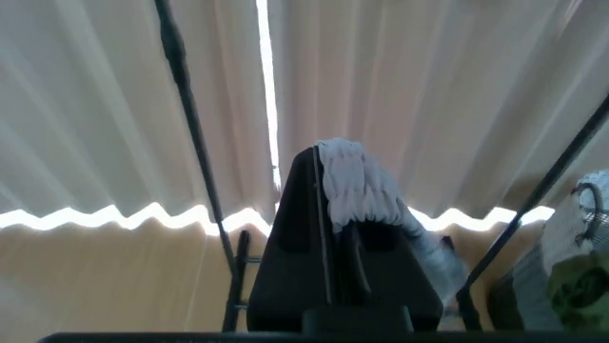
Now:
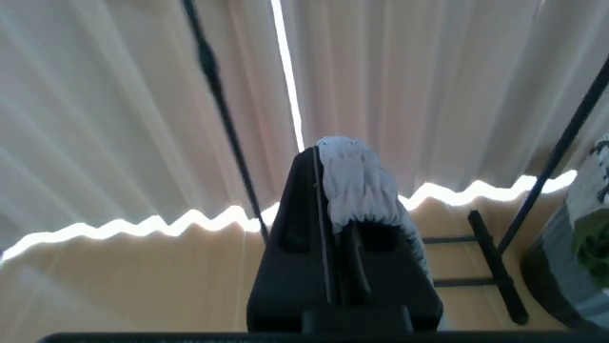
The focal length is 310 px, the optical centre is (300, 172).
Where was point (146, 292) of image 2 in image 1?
[87, 291]
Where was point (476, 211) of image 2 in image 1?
[448, 238]
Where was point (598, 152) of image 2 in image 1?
[578, 194]
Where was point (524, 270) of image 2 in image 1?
[491, 304]
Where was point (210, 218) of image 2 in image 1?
[171, 215]
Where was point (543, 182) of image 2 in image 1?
[522, 215]
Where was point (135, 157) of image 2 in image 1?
[94, 141]
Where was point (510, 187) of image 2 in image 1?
[483, 218]
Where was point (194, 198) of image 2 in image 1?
[156, 192]
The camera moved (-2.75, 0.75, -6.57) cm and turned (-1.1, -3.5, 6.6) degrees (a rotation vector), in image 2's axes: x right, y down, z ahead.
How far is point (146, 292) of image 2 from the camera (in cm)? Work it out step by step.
Match in image 1: (87, 291)
Lens distortion: small
Without the rotation = (87, 291) rotated by (1.1, 3.5, -6.6) degrees = (129, 301)
Parallax in x = 129 - 146 = -17 px
Pixels from centre = 129 - 300 = -171 px
Depth = (focal length × move right - pixels from centre × move ahead) / parallax = (310 × (-2.75) - (-171) × (-6.57)) / (-17) = (-852.5 - 1123.47) / (-17) = -1975.97 / (-17) = 116.2 cm
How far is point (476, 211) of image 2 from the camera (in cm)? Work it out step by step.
Match in image 1: (448, 238)
Lens distortion: small
Without the rotation = (448, 238) rotated by (1.1, 3.5, -6.6) degrees = (478, 215)
Parallax in y = 215 - 211 = 4 px, too small to triangulate
Depth ≈ 119.5 cm
